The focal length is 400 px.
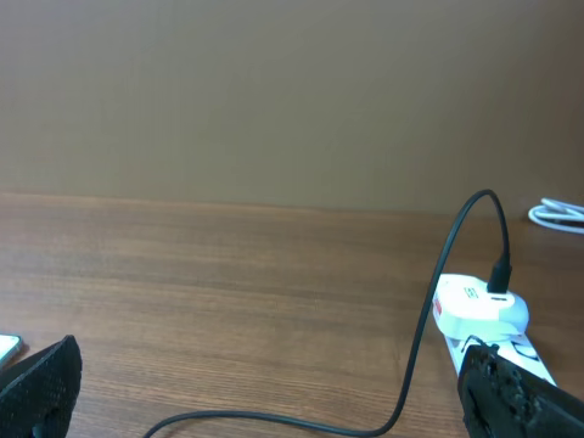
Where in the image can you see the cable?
[425, 305]

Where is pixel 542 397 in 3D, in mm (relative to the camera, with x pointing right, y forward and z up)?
(43, 70, -31)

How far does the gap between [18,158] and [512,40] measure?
778 mm

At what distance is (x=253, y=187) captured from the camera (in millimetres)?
640

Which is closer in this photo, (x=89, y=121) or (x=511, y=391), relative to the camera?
(x=511, y=391)

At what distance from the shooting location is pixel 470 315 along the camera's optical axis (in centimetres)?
32.9

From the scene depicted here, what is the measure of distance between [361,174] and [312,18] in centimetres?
23.3

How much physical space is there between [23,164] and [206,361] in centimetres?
54.8

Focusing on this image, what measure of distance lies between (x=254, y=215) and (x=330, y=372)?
0.324m

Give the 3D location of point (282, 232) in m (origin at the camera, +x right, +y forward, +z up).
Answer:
(-0.014, 0.567, -0.020)

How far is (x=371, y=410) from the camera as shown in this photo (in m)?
0.303

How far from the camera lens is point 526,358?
1.072 feet

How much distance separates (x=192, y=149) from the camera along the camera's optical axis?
62.0cm

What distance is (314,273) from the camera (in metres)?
0.474

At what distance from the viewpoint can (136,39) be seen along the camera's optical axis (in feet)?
1.822

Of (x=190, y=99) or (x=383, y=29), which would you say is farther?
(x=190, y=99)

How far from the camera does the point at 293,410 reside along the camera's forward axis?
0.300 m

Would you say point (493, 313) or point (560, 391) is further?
point (493, 313)
